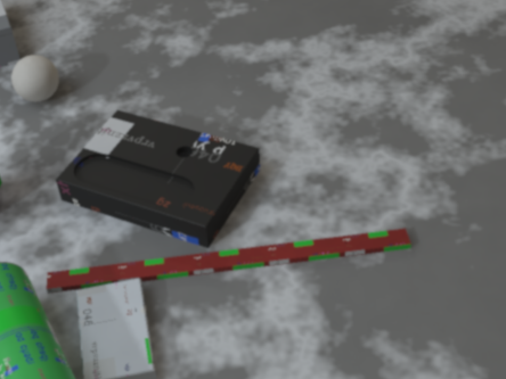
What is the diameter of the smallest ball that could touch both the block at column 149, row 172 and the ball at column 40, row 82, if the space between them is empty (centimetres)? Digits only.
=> 7.8
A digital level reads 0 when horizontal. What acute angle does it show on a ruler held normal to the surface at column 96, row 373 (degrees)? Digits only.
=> 90
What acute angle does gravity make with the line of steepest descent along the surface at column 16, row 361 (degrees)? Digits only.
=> 86
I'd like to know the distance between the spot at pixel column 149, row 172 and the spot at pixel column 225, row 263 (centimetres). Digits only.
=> 10.5
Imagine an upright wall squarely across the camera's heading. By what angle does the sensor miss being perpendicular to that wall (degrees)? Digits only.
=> 46
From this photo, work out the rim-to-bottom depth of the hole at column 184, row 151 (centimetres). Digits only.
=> 0.6
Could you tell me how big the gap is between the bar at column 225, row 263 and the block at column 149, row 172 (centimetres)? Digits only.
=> 0.8
